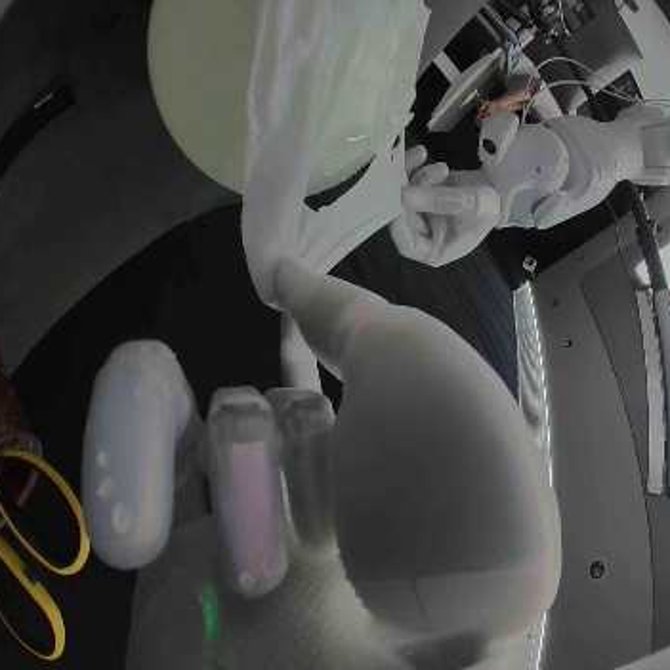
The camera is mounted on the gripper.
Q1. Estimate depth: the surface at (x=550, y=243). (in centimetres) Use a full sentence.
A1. The surface at (x=550, y=243) is at a depth of 203.4 cm.

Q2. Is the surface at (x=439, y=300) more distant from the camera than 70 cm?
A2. yep

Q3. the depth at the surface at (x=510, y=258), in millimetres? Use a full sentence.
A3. Relative to the camera, the surface at (x=510, y=258) sits at a depth of 2382 mm.

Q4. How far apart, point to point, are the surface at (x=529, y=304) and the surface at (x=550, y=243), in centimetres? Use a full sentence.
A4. In the real scene, the surface at (x=529, y=304) and the surface at (x=550, y=243) are separated by 59.8 cm, point to point.

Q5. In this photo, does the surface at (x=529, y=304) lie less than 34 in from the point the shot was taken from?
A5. nope

